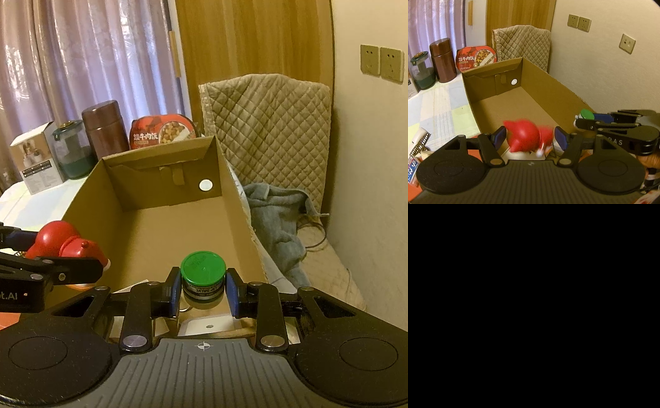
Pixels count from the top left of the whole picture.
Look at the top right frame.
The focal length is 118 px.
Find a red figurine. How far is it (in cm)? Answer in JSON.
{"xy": [525, 138], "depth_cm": 12.3}
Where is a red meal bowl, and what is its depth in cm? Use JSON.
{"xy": [476, 57], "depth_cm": 48.4}
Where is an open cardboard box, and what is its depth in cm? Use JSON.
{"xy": [565, 88], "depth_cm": 28.3}
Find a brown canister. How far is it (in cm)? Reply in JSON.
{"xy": [443, 60], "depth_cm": 39.0}
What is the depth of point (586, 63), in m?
0.689
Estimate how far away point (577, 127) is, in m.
0.199
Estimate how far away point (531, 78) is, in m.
0.397
